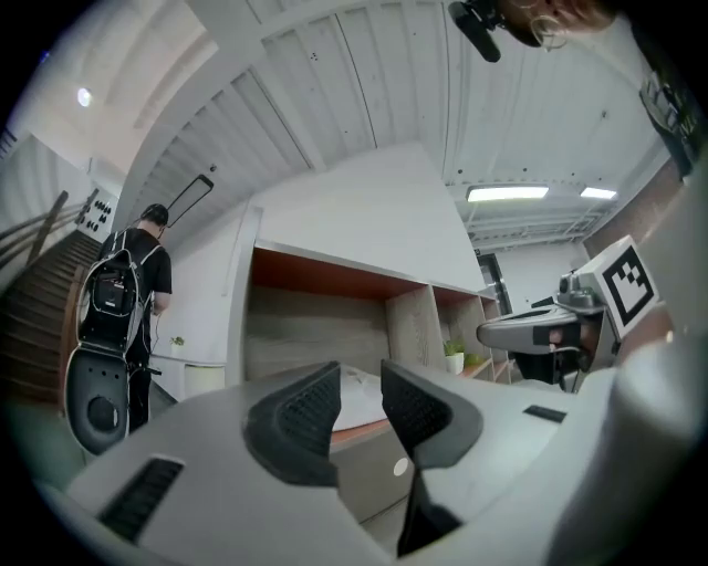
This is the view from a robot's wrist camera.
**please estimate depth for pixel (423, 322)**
Roughly 30.9 cm

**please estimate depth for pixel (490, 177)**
Roughly 158.2 cm

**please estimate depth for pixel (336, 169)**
Roughly 136.0 cm

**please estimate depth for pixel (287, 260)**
Roughly 18.6 cm

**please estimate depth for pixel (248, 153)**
Roughly 122.2 cm

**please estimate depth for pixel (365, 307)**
Roughly 37.1 cm

